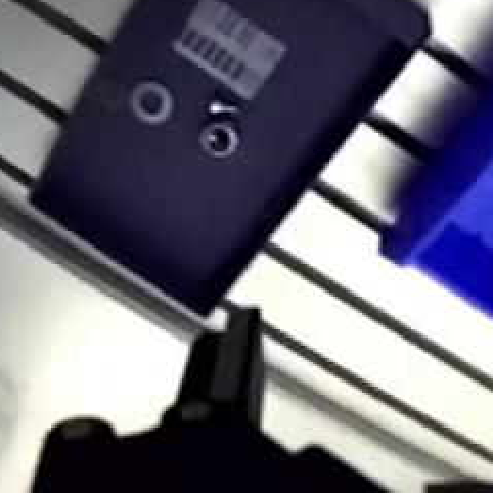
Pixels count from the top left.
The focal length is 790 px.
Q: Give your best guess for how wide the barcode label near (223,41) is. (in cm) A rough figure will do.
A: Roughly 4 cm.
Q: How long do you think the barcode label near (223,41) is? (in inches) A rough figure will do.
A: Roughly 2 in.
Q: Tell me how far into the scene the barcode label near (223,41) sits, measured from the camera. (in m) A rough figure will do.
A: Roughly 0.39 m.
